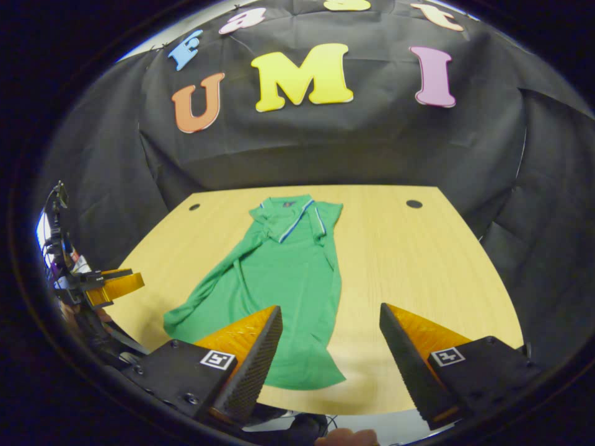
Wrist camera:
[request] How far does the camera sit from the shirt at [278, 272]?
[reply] Estimated at 40.5 centimeters.
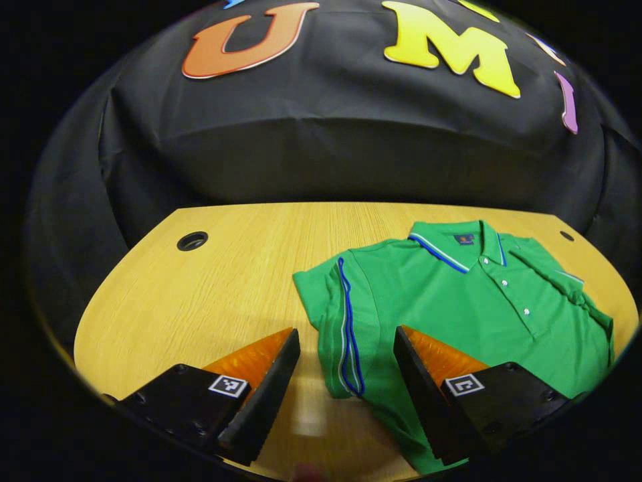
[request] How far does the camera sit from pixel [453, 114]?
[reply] Estimated at 26.8 centimeters.
